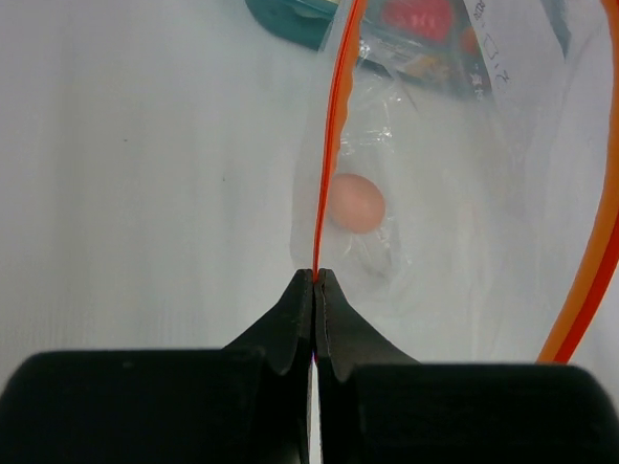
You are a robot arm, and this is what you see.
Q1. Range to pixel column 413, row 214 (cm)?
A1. The camera is 41.0 centimetres from pixel column 413, row 214.

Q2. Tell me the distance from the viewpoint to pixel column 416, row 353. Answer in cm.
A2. I'd estimate 38.0 centimetres.

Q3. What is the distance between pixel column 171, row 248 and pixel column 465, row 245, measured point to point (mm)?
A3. They're about 289 millimetres apart.

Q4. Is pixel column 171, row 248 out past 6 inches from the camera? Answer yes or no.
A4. yes

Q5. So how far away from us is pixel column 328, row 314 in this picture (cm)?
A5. Close to 10.1 centimetres.

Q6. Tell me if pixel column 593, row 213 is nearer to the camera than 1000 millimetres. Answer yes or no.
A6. yes

